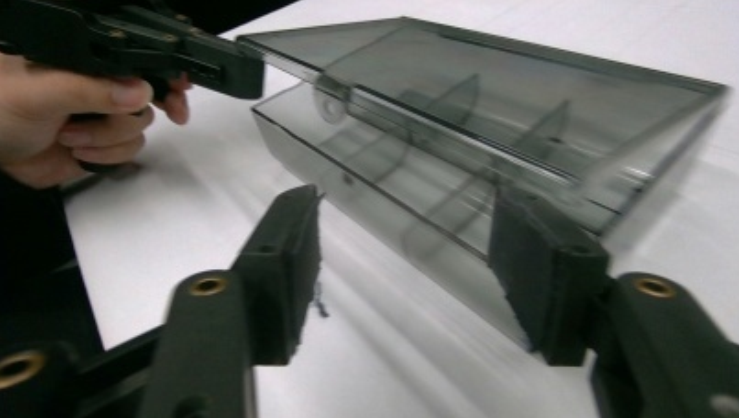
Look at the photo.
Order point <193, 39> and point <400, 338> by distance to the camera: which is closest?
point <400, 338>
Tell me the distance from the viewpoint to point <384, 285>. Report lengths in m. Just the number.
0.174
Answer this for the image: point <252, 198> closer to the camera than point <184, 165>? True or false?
true
